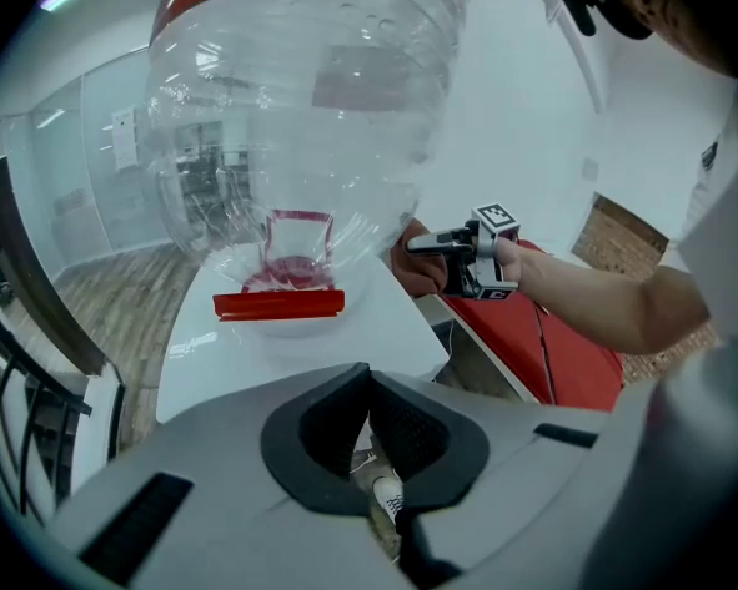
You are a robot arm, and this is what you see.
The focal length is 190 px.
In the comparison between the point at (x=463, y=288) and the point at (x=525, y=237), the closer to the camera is the point at (x=463, y=288).
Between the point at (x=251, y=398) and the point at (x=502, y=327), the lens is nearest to the point at (x=251, y=398).
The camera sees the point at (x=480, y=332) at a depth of 40.3 cm.
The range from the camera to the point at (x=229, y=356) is 14.0 cm.
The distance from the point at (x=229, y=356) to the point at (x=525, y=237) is 145.8 cm.
